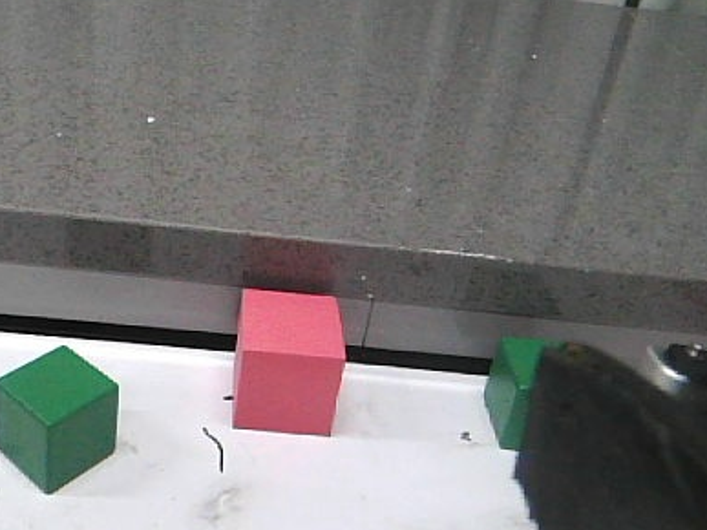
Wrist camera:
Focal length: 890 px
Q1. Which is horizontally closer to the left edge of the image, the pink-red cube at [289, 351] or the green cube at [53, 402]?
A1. the green cube

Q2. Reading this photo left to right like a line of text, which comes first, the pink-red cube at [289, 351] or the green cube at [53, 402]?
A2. the green cube

